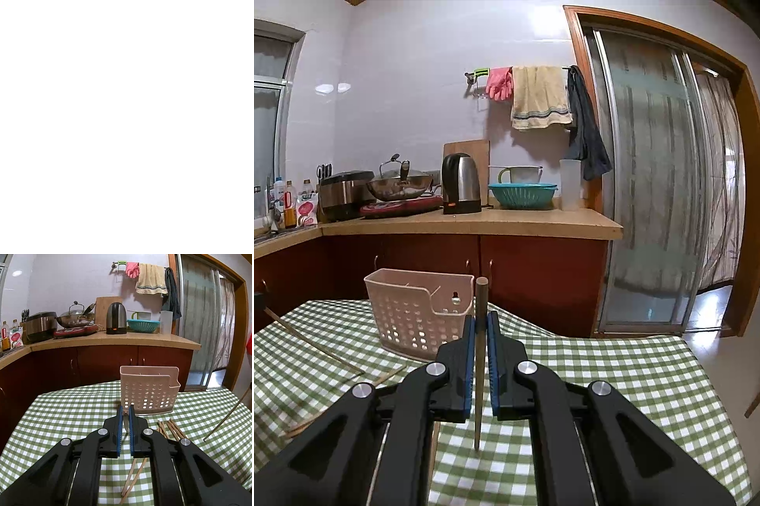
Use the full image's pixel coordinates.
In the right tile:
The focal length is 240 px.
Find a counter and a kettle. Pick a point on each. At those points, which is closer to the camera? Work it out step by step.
Counter: pixel (478, 226), depth ≈ 67.1 cm
Kettle: pixel (461, 183), depth ≈ 82.9 cm
Comparison: 67.1 < 82.9
Answer: counter
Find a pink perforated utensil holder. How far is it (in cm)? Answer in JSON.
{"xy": [420, 312], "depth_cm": 35.3}
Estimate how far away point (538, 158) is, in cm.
108.5
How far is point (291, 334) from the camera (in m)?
0.429
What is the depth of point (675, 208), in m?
1.128
